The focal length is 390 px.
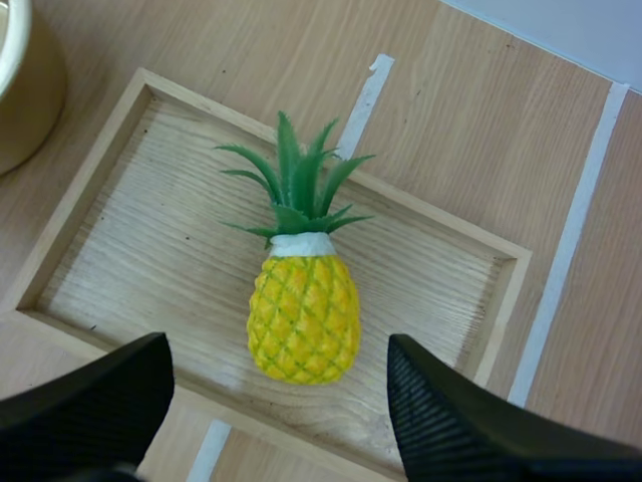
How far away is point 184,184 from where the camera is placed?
23.5cm

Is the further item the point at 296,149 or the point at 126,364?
the point at 296,149

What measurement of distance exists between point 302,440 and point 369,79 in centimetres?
22.7

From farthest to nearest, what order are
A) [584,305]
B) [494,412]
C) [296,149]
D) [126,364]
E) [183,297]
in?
[584,305] > [183,297] > [296,149] > [126,364] > [494,412]

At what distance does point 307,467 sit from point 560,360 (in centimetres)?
17.3

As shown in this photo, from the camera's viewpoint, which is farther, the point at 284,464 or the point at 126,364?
the point at 284,464

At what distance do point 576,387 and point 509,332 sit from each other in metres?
0.056

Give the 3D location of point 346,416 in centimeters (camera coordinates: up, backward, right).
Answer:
(-10.0, -22.7, 1.3)

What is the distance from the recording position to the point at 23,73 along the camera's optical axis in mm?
190

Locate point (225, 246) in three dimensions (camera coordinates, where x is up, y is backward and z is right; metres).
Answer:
(-0.001, -0.232, -0.059)

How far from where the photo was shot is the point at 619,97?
27.5cm

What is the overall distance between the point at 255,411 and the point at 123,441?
139mm

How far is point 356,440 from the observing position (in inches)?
8.87

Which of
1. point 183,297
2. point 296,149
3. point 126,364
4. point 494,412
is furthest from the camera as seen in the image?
point 183,297

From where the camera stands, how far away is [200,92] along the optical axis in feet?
0.825

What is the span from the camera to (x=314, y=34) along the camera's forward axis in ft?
0.862

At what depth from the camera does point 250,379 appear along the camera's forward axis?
0.225 metres

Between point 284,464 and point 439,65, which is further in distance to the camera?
point 439,65

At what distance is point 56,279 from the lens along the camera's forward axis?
0.727ft

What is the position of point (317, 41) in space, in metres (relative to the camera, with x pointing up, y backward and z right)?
(0.137, -0.262, -0.004)

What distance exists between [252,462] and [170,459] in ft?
0.154

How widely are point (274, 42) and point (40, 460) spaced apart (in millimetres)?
260

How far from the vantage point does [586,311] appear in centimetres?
25.5
